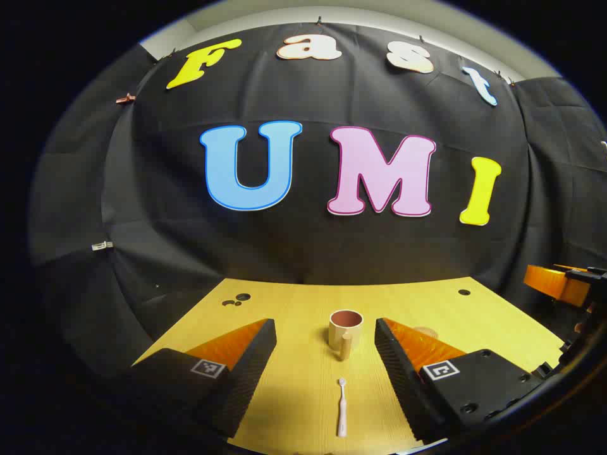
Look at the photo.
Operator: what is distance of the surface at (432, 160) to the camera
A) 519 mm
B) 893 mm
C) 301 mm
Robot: A
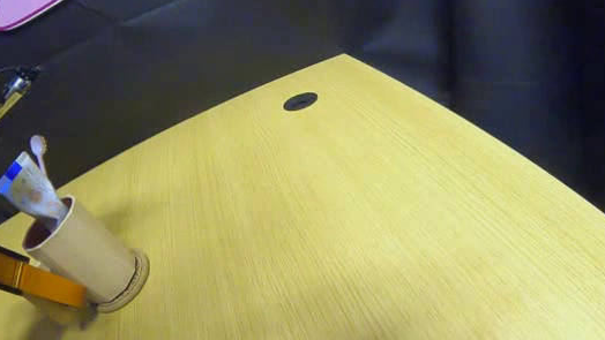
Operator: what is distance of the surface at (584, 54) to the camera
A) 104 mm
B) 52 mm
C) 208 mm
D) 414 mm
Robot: D
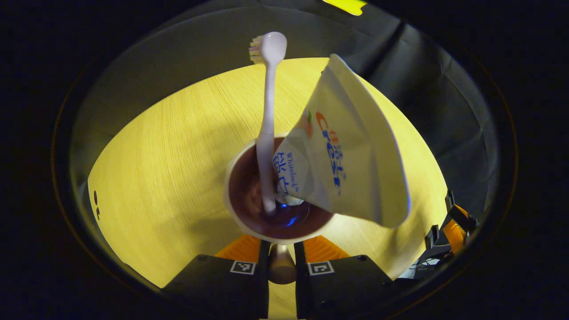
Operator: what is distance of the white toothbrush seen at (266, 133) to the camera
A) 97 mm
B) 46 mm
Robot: A
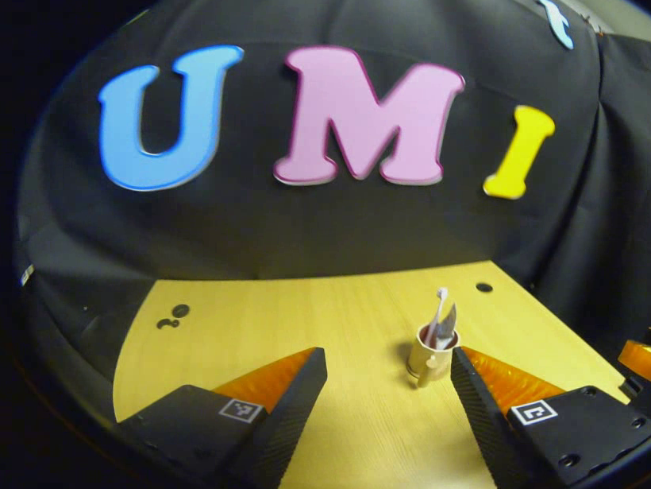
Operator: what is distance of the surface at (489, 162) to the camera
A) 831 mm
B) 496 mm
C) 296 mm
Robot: B
